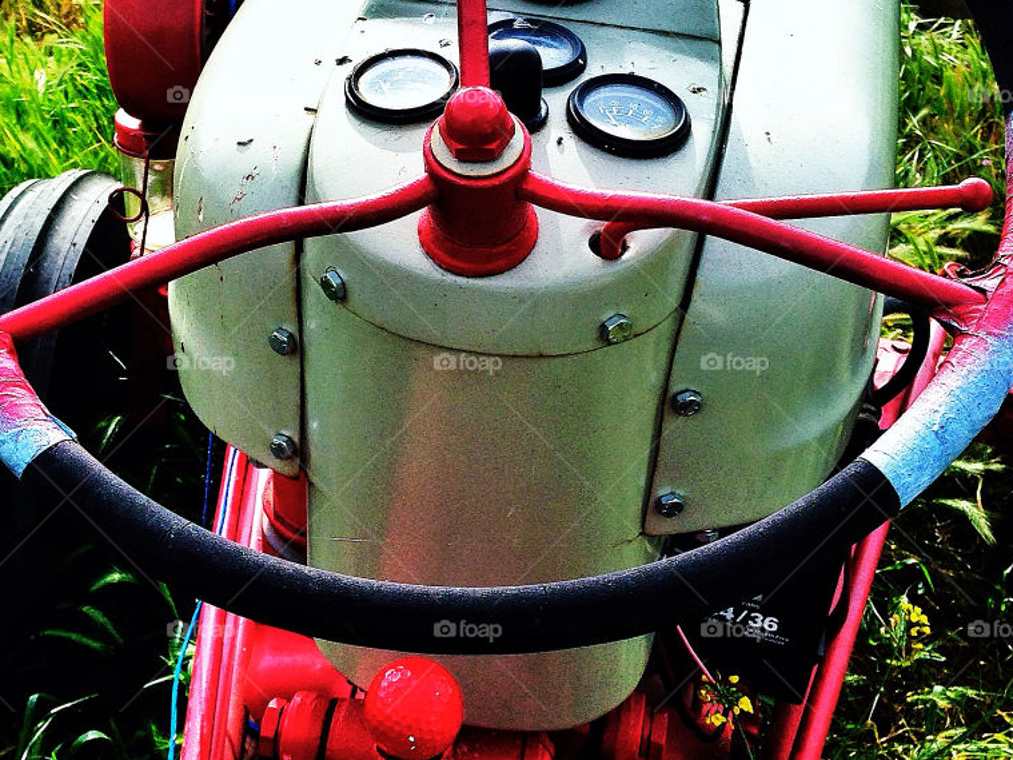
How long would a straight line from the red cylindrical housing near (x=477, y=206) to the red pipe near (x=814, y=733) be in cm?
56.7 cm
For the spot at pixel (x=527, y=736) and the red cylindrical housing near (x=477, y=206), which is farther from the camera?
the spot at pixel (x=527, y=736)
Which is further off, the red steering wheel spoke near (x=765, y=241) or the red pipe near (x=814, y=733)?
the red pipe
